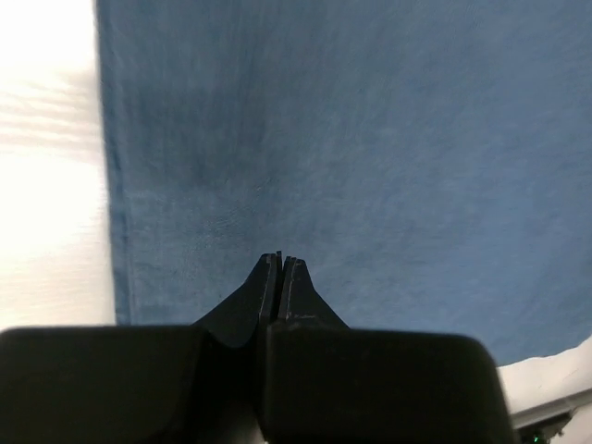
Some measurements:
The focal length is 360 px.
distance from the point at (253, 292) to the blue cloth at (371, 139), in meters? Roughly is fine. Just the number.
0.11
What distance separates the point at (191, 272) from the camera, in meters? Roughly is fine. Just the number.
0.19
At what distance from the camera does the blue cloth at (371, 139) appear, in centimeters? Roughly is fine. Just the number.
18
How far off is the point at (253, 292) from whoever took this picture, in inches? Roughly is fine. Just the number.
4
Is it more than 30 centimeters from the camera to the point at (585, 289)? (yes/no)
Yes
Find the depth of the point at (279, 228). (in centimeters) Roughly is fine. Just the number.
19
